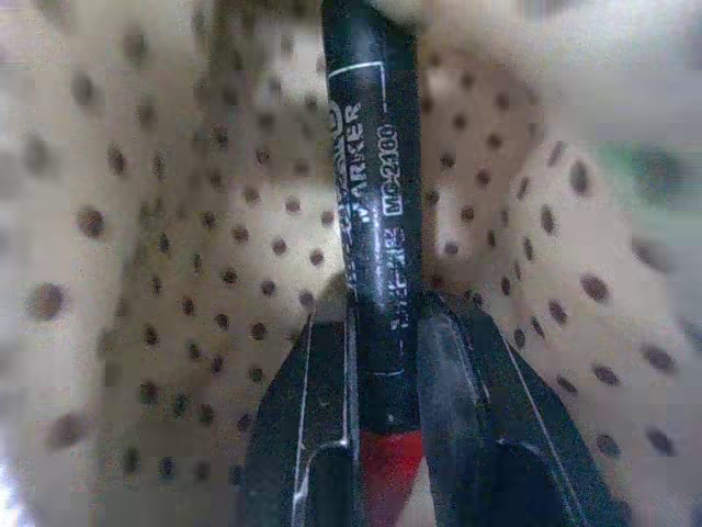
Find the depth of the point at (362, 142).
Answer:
0.085 m
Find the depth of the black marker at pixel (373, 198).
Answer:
0.087 m
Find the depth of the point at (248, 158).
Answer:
0.106 m
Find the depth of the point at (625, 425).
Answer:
0.073 m
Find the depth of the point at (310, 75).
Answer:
0.110 m
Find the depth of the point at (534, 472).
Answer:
0.058 m
